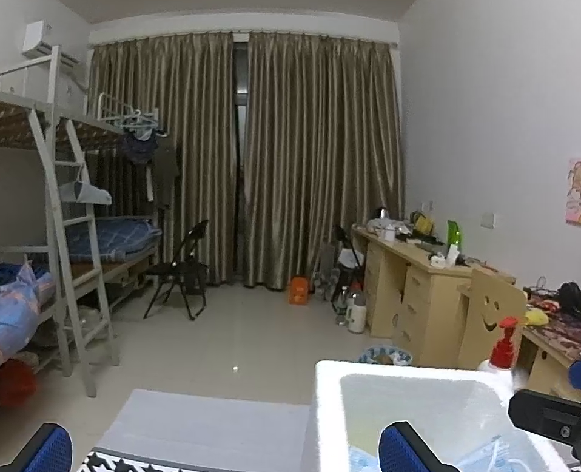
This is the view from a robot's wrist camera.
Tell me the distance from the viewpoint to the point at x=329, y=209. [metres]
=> The depth is 3.711 m.
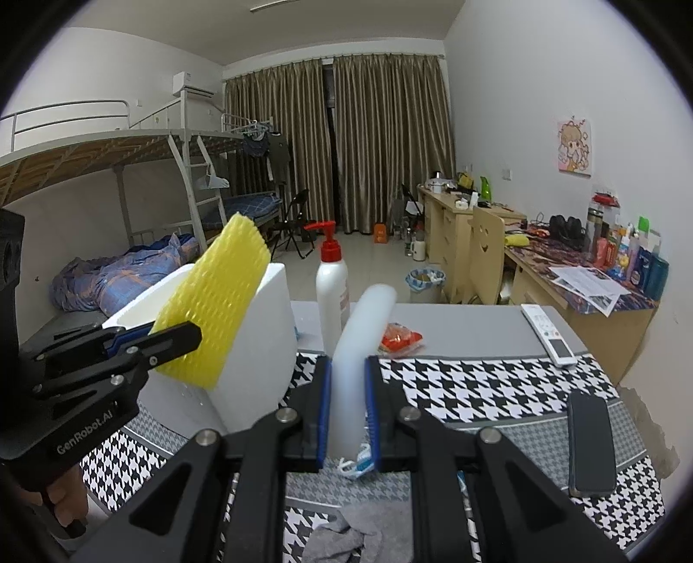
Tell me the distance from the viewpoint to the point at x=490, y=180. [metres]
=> The depth is 2.013 m.
